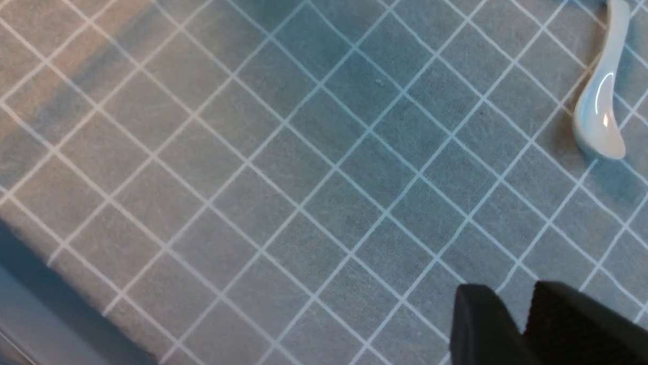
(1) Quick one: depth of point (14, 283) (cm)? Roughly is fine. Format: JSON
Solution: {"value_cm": 31}
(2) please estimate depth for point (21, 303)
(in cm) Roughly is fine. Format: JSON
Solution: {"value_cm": 31}
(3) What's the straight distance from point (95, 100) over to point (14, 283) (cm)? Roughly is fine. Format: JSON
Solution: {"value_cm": 13}
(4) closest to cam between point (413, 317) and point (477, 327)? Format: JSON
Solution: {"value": "point (477, 327)"}
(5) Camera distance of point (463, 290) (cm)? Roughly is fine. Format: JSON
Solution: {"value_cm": 10}
